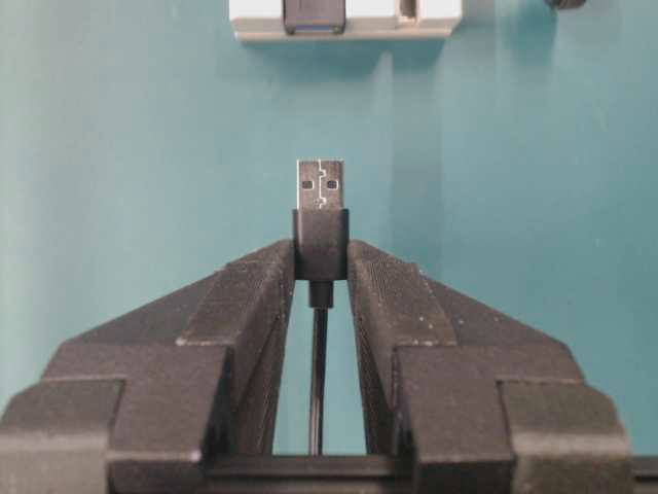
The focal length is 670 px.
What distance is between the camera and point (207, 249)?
0.207m

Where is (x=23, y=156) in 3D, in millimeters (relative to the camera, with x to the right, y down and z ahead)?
(-92, -31, 205)

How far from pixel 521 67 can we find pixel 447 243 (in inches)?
2.40

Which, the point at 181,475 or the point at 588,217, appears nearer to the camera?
the point at 181,475

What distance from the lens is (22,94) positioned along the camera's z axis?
0.673 feet

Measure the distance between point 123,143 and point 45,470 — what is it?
0.154m

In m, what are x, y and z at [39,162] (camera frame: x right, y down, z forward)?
(-0.088, -0.029, 0.205)

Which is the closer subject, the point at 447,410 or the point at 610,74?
the point at 447,410

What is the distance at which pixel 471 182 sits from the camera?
0.211 m

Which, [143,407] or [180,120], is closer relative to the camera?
[143,407]

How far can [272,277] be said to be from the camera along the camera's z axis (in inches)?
4.85

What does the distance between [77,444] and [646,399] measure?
0.640 feet

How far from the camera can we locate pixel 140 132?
207 millimetres

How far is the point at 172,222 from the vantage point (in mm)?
207

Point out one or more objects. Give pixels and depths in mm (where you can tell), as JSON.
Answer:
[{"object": "socket", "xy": [314, 15], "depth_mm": 189}, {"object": "USB cable", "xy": [320, 184]}]

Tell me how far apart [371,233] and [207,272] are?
0.053 meters

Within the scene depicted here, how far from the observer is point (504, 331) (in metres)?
0.092

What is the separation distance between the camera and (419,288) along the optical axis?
0.113 metres
